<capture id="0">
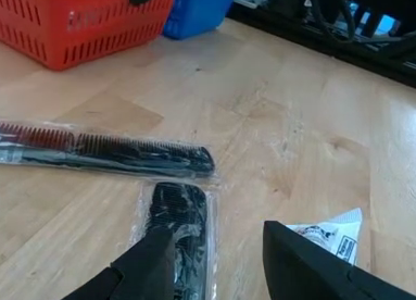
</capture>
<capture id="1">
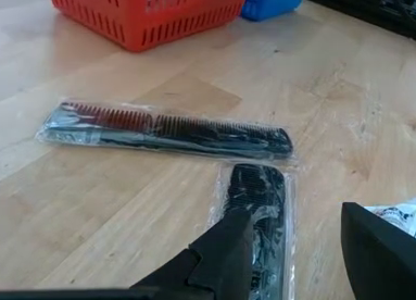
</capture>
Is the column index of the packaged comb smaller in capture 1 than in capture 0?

no

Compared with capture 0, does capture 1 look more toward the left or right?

left

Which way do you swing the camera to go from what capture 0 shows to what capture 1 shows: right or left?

left

